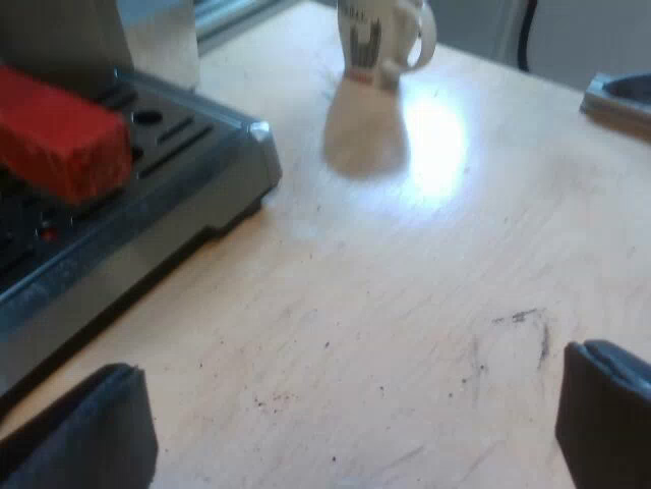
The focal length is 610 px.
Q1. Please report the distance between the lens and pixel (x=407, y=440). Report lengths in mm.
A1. 301 mm

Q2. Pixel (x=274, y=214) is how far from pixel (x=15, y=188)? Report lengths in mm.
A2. 153 mm

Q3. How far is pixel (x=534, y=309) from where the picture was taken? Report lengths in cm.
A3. 36.9 cm

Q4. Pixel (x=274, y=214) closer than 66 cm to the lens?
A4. Yes

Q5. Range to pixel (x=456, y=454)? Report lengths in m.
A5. 0.297 m

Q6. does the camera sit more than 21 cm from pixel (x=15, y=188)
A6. Yes

